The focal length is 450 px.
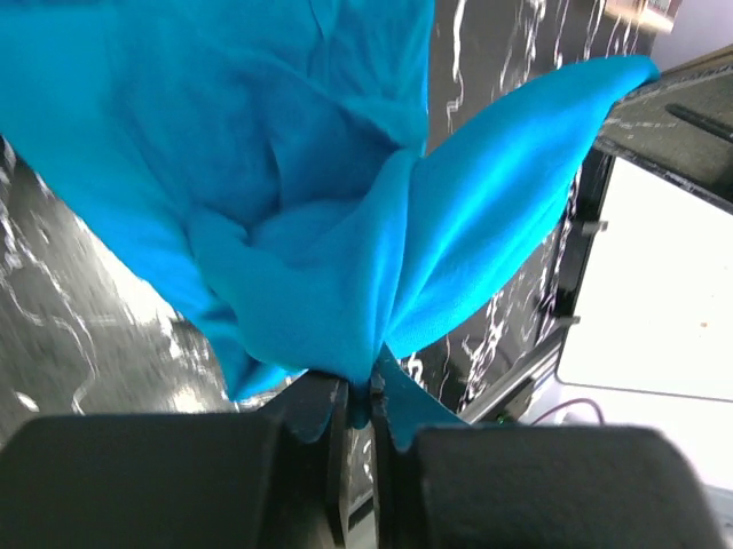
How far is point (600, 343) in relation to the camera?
2.079 ft

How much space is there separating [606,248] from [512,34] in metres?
0.332

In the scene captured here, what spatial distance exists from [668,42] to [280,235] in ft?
1.747

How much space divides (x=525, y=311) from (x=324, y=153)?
0.404m

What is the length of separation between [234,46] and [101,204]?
3.55 inches

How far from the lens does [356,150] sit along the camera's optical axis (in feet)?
0.792

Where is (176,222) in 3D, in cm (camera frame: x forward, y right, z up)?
(20.1, -8.7, 2.6)

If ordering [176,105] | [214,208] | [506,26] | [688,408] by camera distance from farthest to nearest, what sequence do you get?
[688,408], [506,26], [214,208], [176,105]

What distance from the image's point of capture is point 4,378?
19.2 cm

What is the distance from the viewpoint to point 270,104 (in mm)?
218

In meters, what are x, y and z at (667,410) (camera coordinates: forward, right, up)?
(0.685, 0.464, -0.204)

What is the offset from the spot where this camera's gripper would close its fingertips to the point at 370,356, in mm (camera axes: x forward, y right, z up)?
(-35, 2, 0)

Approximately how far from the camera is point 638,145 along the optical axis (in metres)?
0.177

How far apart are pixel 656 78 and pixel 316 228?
5.92 inches

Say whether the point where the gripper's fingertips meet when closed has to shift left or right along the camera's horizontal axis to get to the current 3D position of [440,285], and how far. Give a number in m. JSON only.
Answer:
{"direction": "right", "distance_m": 0.028}

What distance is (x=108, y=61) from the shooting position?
0.553 ft

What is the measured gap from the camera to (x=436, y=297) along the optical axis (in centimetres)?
16.3

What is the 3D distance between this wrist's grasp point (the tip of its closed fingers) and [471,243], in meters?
0.055

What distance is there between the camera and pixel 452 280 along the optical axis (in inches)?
6.49

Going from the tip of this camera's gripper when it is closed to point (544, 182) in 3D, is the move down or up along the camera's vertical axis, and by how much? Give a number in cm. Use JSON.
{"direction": "up", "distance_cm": 5.7}

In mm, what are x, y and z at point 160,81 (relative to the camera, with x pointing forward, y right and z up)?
(184, -86, 82)

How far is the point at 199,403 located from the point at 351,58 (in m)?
0.217

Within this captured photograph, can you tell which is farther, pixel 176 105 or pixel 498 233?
pixel 176 105

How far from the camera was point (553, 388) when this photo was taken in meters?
0.732

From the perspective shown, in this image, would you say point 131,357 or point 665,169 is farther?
point 131,357

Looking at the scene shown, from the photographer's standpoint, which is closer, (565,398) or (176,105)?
(176,105)

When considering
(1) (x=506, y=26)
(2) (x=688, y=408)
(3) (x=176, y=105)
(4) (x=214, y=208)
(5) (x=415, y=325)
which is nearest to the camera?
(5) (x=415, y=325)
